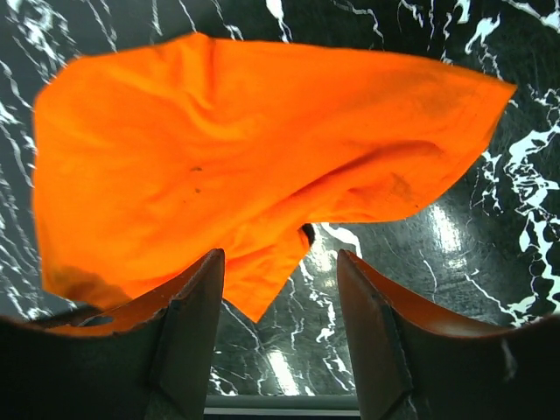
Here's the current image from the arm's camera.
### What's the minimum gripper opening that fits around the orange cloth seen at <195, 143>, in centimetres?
24.7

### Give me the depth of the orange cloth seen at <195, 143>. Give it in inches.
11.1

